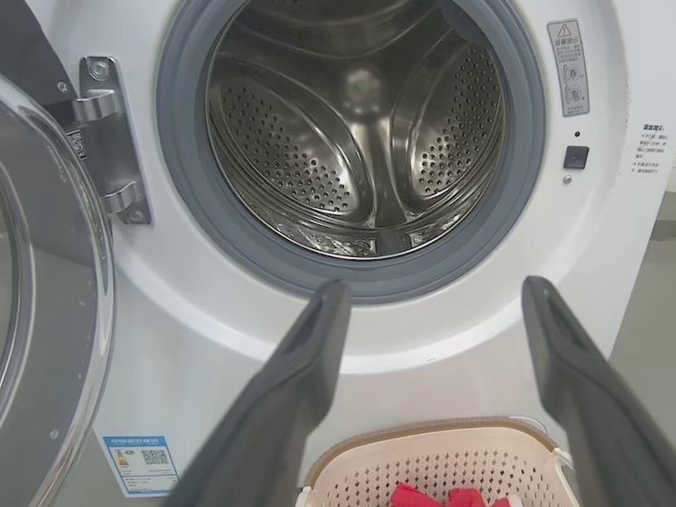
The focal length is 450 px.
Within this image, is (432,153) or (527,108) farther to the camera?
(432,153)

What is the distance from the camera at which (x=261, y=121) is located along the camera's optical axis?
64.9 cm

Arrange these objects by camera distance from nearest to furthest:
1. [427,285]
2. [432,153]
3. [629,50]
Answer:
[629,50] < [427,285] < [432,153]

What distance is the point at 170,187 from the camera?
0.413 m

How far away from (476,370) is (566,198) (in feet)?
0.699

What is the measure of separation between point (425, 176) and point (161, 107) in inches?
16.50

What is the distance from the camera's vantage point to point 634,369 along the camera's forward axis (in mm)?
722

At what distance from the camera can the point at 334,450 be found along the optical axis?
501 millimetres

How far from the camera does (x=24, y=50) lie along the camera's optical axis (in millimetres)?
291

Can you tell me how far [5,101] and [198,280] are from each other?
0.862 ft

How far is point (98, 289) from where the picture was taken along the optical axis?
273 mm

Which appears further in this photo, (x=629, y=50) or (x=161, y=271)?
(x=161, y=271)

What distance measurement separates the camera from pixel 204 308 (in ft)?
1.550

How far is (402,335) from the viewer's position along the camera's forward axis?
1.591 ft

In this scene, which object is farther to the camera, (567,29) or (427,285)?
(427,285)

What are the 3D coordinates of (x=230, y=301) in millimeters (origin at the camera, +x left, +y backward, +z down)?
(101, -469, 46)

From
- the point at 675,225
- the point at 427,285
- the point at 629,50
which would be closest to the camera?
the point at 629,50

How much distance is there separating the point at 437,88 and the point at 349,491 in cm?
52.1

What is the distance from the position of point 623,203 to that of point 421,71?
339mm

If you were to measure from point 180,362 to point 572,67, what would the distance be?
1.514 ft

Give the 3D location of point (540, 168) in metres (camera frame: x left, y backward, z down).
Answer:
(-0.189, -0.387, -0.079)

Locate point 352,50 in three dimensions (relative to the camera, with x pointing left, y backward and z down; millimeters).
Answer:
(-18, -585, -271)

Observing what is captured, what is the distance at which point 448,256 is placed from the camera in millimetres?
437
